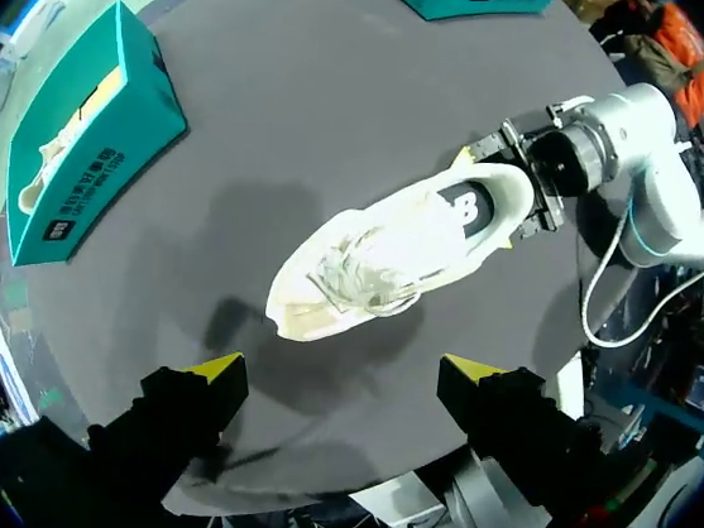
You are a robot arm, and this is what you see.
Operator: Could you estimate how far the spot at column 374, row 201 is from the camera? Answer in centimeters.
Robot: The depth is 30.0 centimeters.
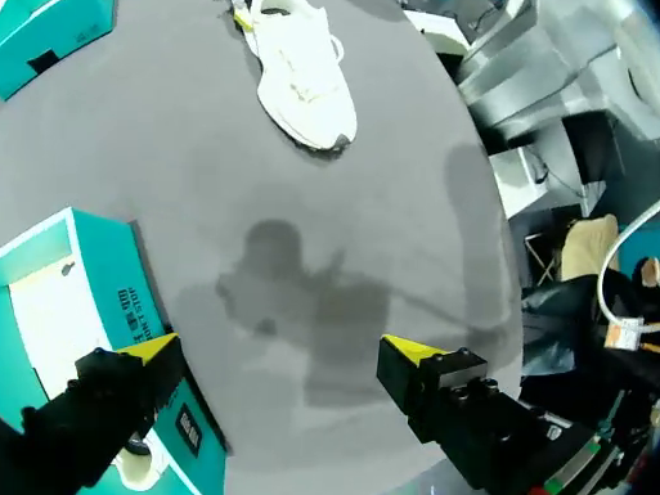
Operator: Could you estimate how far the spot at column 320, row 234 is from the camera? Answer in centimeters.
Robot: The depth is 35.6 centimeters.
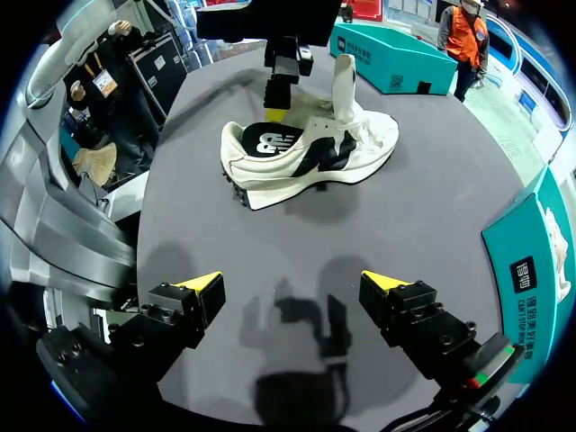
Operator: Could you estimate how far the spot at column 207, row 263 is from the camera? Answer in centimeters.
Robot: The depth is 25.1 centimeters.
